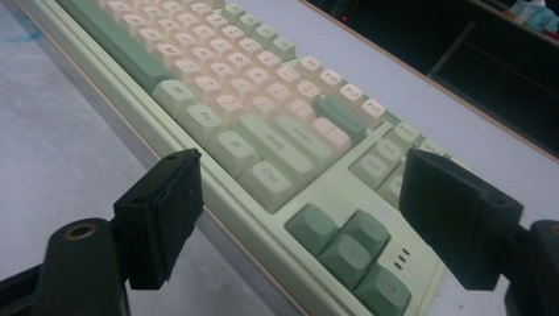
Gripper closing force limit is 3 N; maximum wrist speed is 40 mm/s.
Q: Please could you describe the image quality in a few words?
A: Slightly soft, hazy and dim.
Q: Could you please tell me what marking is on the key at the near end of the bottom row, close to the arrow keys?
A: It is marked with the letters "Ctrl".
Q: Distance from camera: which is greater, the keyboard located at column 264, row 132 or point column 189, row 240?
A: The more distant is the keyboard located at column 264, row 132.
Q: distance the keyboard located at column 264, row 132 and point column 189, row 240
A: Just about 64 mm.
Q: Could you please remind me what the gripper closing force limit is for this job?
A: The gripper closing force limit is 3 N.
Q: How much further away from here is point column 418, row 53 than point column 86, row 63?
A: The gap is 1321 mm.
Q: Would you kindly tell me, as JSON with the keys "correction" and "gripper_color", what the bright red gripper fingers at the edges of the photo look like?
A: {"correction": "The gripper fingers are not bright red", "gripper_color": "black"}
